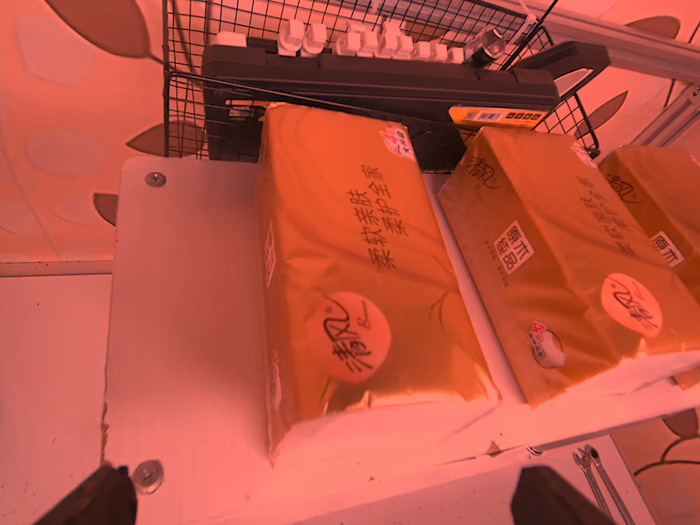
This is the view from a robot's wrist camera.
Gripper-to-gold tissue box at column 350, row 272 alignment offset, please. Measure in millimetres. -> right by 10 mm / up by 11 mm
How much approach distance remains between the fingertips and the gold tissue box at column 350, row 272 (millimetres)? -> 79 mm
